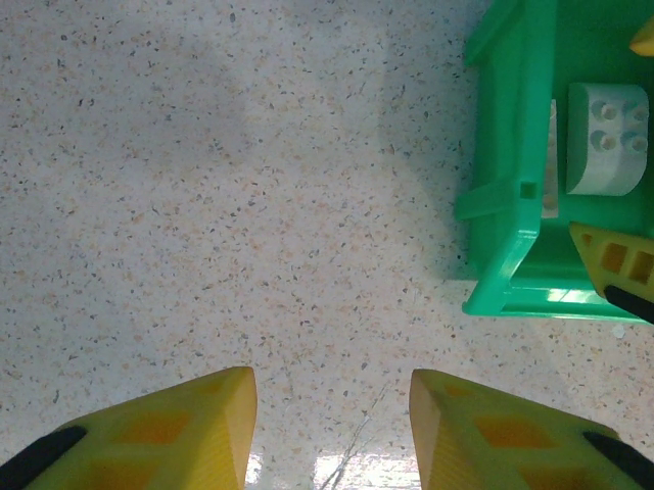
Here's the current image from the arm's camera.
estimated depth of pixel (477, 114): 9.0 in.
depth at pixel (625, 32): 9.0 in.
camera-to-pixel (573, 420) distance: 2.6 in.
distance between pixel (631, 204) and pixel (625, 32): 4.0 in.
